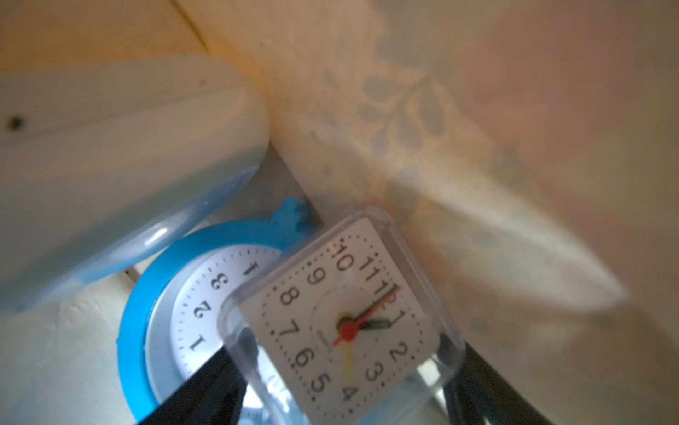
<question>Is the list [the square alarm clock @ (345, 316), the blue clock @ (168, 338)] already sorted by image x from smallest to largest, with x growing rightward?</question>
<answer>no</answer>
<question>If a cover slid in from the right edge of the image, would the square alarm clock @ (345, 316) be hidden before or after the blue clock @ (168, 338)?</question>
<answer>before</answer>
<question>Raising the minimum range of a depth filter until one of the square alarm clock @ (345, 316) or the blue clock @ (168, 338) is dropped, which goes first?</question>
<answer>the square alarm clock</answer>
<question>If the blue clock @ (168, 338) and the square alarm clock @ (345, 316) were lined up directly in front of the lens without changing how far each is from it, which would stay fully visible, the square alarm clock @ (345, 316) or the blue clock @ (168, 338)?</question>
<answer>the square alarm clock</answer>
